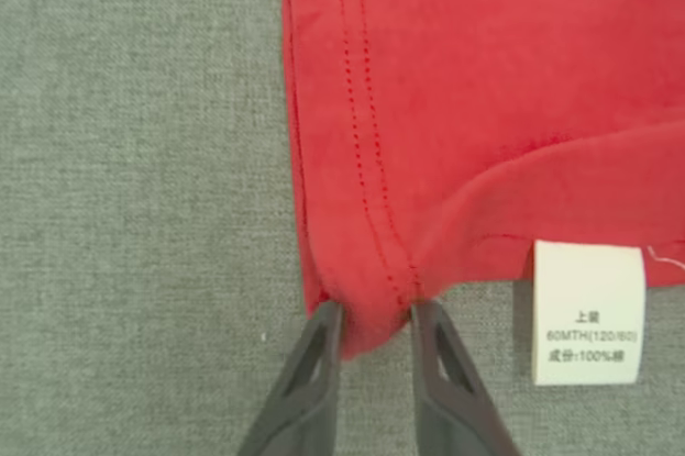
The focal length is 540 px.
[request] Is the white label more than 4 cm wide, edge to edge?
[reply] No
